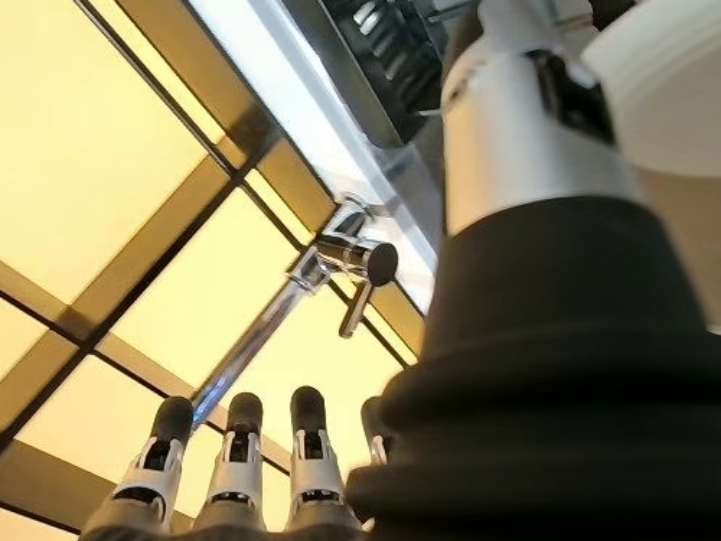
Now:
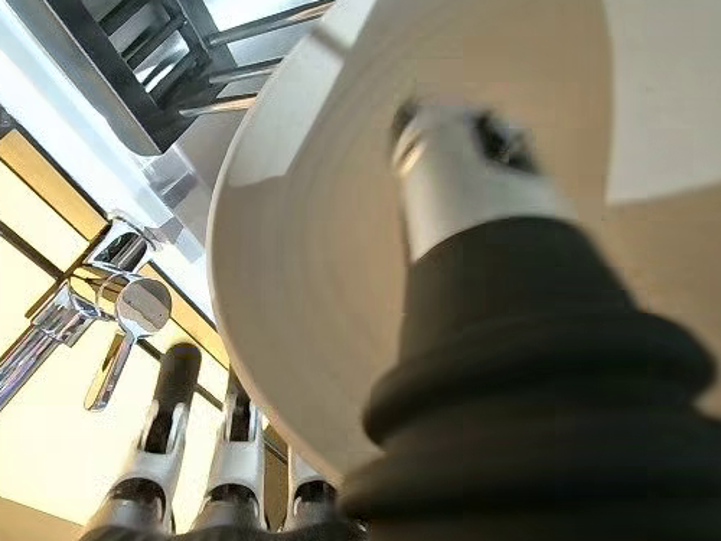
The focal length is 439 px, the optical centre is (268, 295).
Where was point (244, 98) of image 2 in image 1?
hidden
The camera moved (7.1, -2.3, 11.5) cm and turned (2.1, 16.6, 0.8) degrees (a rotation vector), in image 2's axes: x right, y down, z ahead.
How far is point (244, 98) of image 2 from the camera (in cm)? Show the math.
Match in image 1: hidden, so can't triangulate
Estimated depth ~ 28.8 cm
